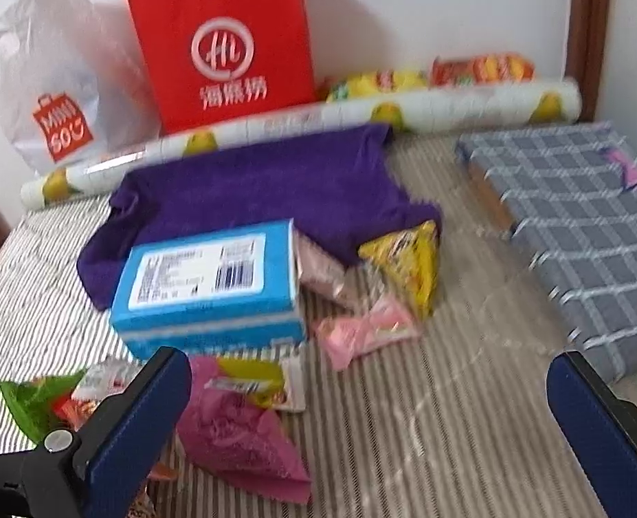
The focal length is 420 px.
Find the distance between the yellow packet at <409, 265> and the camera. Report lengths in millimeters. 322 mm
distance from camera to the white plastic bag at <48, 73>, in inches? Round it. 18 in
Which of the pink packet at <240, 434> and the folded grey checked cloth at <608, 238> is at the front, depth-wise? the pink packet
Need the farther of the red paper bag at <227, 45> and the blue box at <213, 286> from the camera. the red paper bag
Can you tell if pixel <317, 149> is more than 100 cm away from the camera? no
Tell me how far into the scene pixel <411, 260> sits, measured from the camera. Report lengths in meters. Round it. 0.32 m
